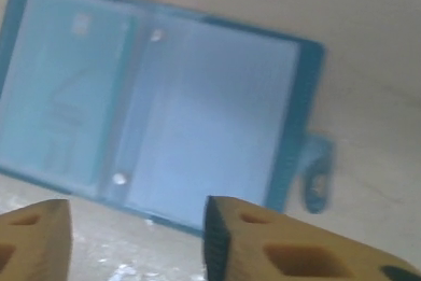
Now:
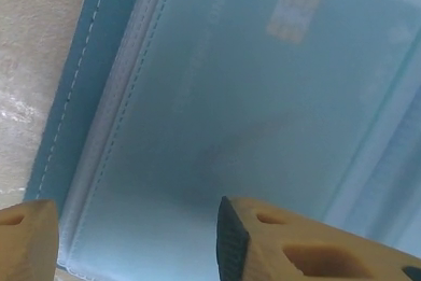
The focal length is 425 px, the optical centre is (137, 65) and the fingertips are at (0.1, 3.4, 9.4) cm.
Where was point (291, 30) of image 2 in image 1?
[80, 29]
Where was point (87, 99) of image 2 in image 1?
[2, 76]
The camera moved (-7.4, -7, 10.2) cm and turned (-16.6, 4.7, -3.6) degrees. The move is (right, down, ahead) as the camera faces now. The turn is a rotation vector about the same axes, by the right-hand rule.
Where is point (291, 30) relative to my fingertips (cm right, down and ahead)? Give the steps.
Match in image 1: (80, 29)
Lens distortion: small
Without the rotation = (80, 29) rotated by (16.6, -4.7, 3.6) degrees = (45, -109)
Shift in x = 45 - 291 = -246 px
Pixels from centre = 45 - 137 = -92 px
Depth = (focal length × move right - pixels from centre × move ahead) / shift = (425 × (-7.4) - (-92) × 10.2) / (-246) = (-3145 - (-938.4)) / (-246) = -2206.6 / (-246) = 9.0 cm
Right of the camera = (x - centre x) × depth / focal length = (291 - 137) × 9.0 / 425 = 3.3 cm
Down from the camera = (y - centre y) × depth / focal length = (30 - 65) × 9.0 / 425 = -0.7 cm
Offset = (right, down, depth) - fingertips = (3.3, -0.7, 9.0) - (0.1, 3.4, 9.4) = (3.2, -4.1, -0.4) cm
Would closing now pinch that exact spot? no
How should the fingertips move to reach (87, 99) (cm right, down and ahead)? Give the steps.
Match in image 1: (2, 76)
Lens distortion: small
Without the rotation = (2, 76) rotated by (16.6, -4.7, 3.6) degrees = (-40, -62)
Shift in y = -62 - 99 = -161 px
Pixels from centre = -62 - 65 = -127 px
Depth = (focal length × move down - pixels from centre × move ahead) / shift = (425 × (-7) - (-127) × 10.2) / (-161) = (-2975 - (-1295.4)) / (-161) = -1679.6 / (-161) = 10.4 cm
Right of the camera = (x - centre x) × depth / focal length = (87 - 137) × 10.4 / 425 = -1.2 cm
Down from the camera = (y - centre y) × depth / focal length = (99 - 65) × 10.4 / 425 = 0.8 cm
Offset = (right, down, depth) - fingertips = (-1.2, 0.8, 10.4) - (0.1, 3.4, 9.4) = (-1.3, -2.6, 1.0) cm
Would closing now pinch that exact spot? no
